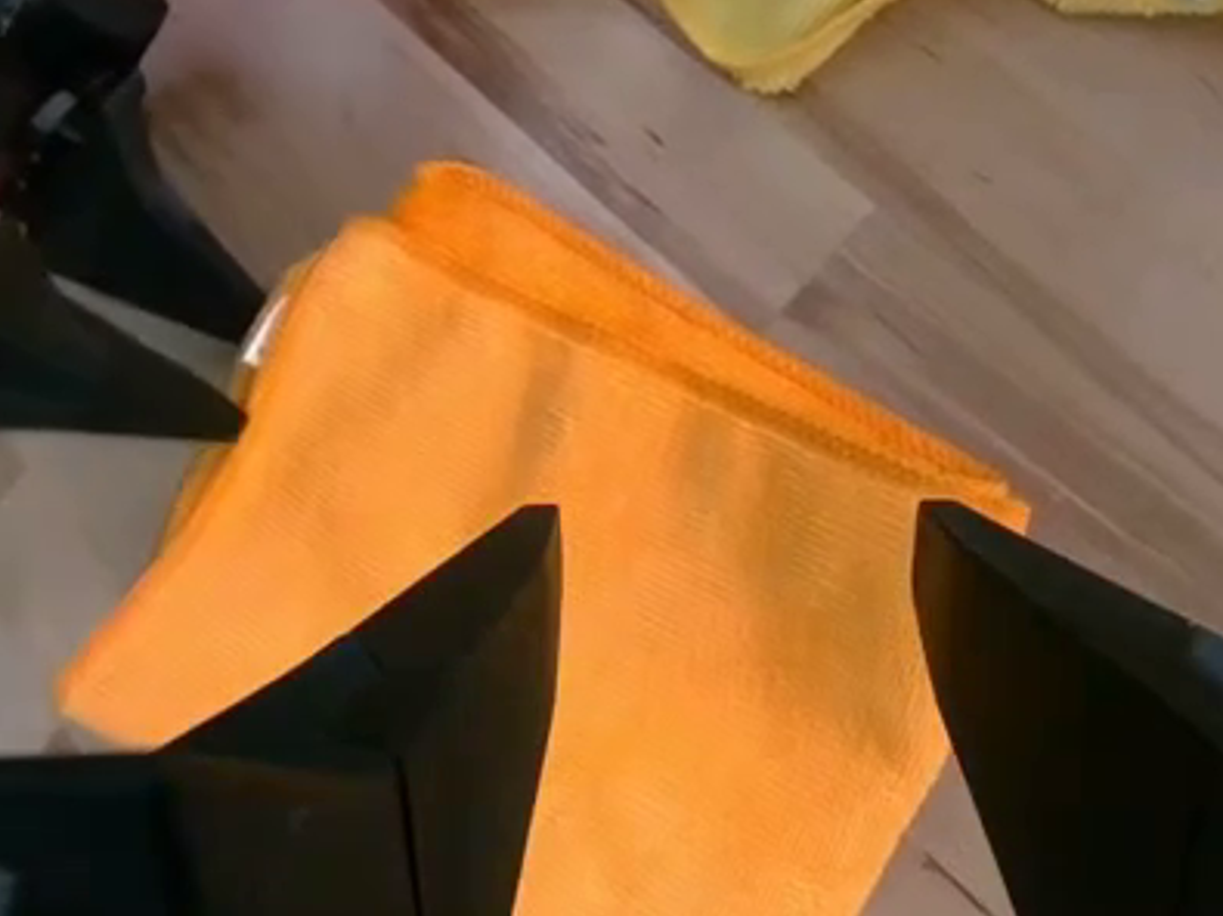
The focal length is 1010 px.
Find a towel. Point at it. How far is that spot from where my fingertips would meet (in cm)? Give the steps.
Where the fingertips would meet: pixel (748, 546), depth ~ 10.9 cm
Towel: pixel (493, 372), depth ~ 24.3 cm
Forward = object depth - fingertip depth = 24.3 - 10.9 = 13.4 cm
Right of the fingertips ~ -4.9 cm
Down from the fingertips ~ -1.9 cm
Straight-line distance = sqrt(forward**2 + right**2 + down**2) = sqrt(13.4**2 + (-4.9)**2 + (-1.9)**2) = 14.4 cm
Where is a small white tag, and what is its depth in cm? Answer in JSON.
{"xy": [274, 311], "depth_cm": 25.4}
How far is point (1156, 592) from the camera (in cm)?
21.0
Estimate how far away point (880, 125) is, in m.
0.24
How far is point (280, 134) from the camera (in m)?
0.30
